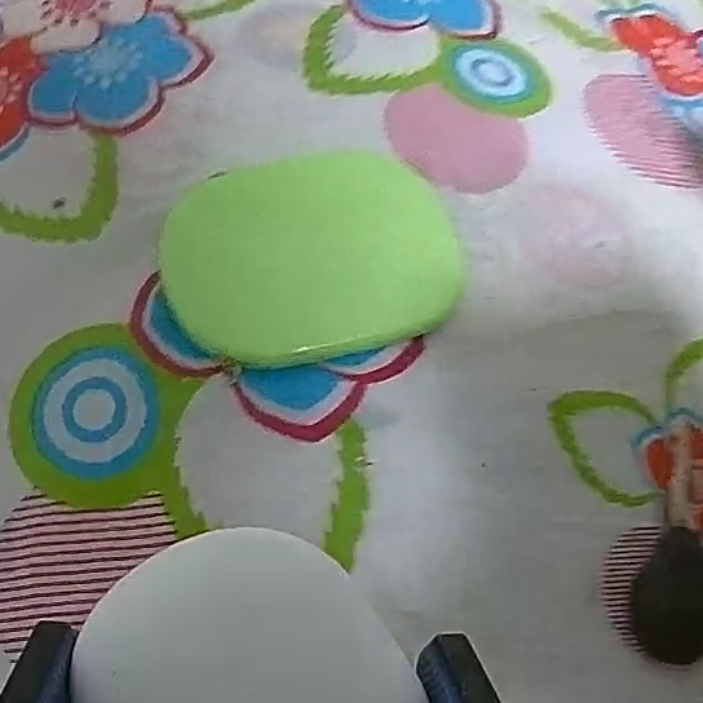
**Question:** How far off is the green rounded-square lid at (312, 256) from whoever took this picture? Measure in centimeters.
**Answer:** roughly 23.9 cm

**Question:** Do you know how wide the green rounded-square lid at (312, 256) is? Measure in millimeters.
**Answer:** roughly 94 mm

